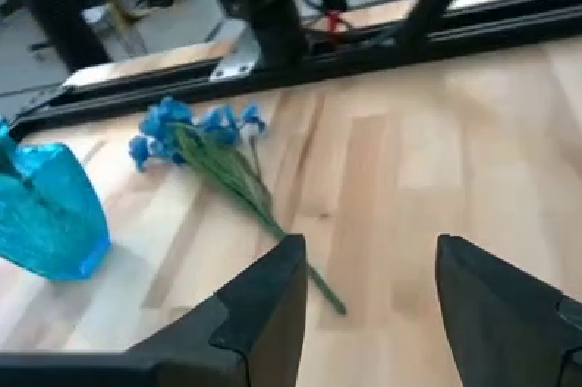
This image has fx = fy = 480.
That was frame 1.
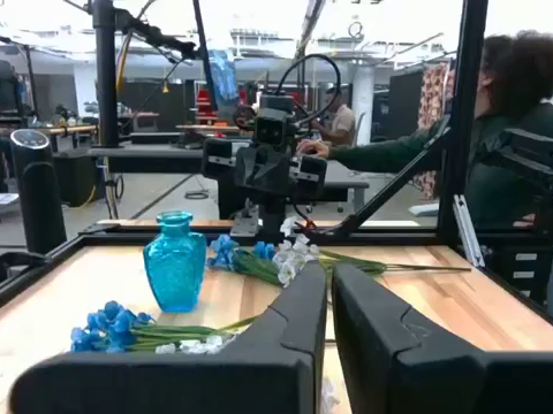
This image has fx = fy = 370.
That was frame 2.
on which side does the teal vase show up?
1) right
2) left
2
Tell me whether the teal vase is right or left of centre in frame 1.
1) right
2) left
2
